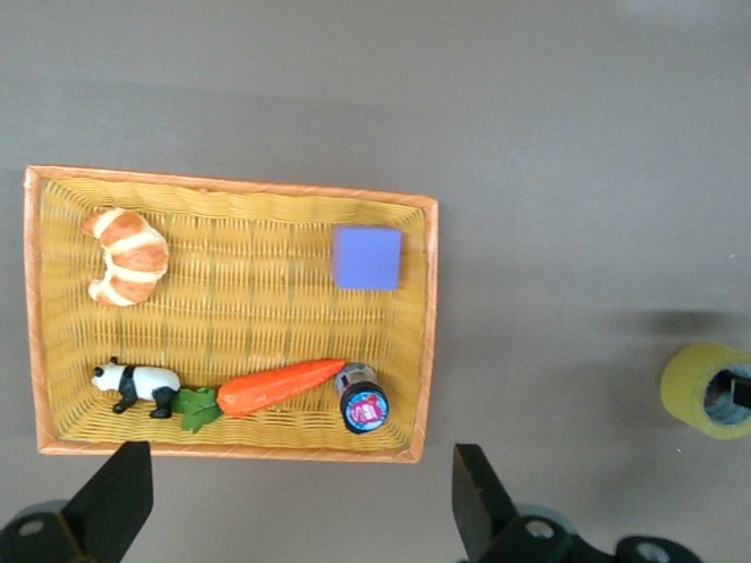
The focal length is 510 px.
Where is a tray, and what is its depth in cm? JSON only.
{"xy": [429, 328], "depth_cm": 52.7}
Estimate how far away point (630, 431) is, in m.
0.65
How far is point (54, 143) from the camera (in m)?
0.53
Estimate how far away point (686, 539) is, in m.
0.68
